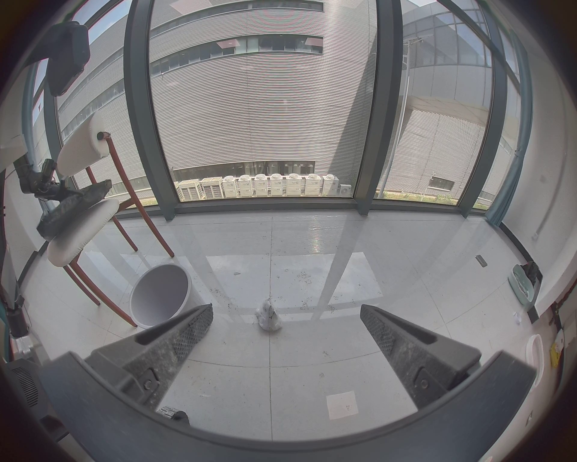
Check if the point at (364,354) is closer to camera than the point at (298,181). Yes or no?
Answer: Yes.
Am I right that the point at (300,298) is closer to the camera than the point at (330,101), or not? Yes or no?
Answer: Yes.
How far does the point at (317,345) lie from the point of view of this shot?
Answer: Roughly 18.9 in.
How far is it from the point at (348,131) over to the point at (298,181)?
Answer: Roughly 19.6 in.
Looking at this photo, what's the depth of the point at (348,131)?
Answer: Roughly 35.3 in.
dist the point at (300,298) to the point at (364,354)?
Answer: Roughly 13.1 in.
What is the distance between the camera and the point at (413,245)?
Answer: Roughly 33.7 in.
